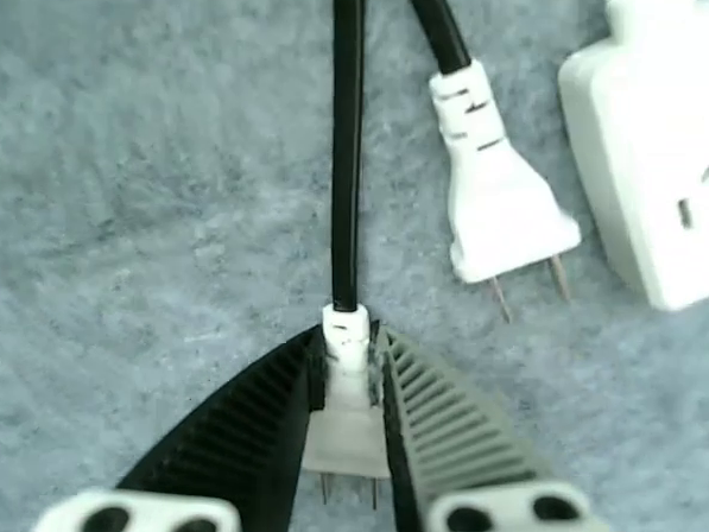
Seen from the camera, the outlet socket at (665, 160) lies at a depth of 3 inches.
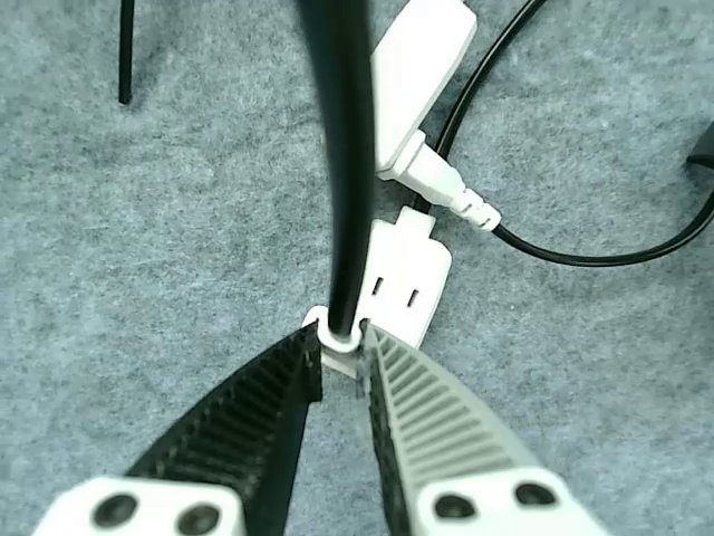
Seen from the camera, pixel (510, 308) lies at a depth of 7 inches.
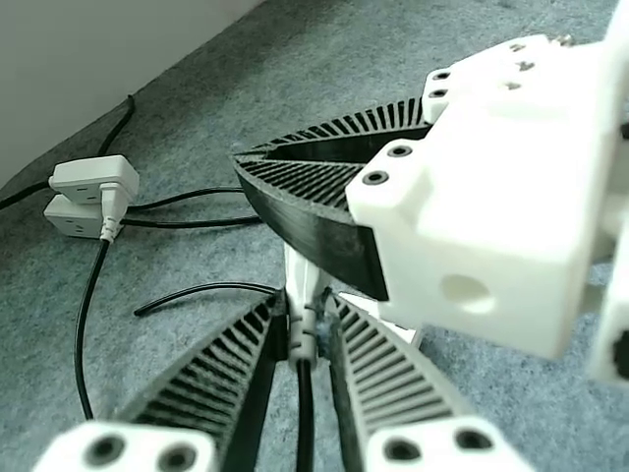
Seen from the camera, the white plug at (306, 333) lies at a depth of 5 inches.
